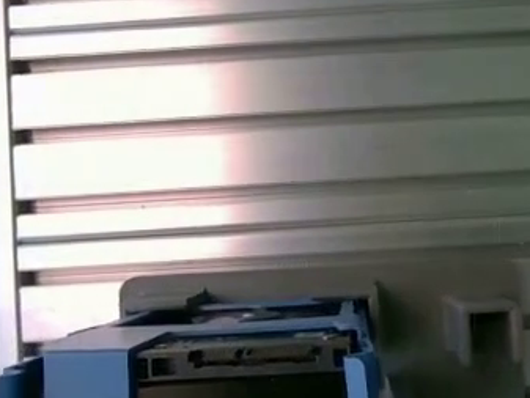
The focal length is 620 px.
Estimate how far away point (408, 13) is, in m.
0.348
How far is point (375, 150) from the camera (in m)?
0.347
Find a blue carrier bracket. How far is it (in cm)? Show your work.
Position in the image: (206, 361)
Opposite edges: (21, 363), (377, 357)
Size in pixels = sqrt((377 - 21)**2 + (363 - 357)**2) = 356 px
True size ~ 10.9 cm
Distance from the camera = focal length * true size / size in pixels = 620 * 10.9 / 356 = 19.0 cm
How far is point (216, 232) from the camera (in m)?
0.346
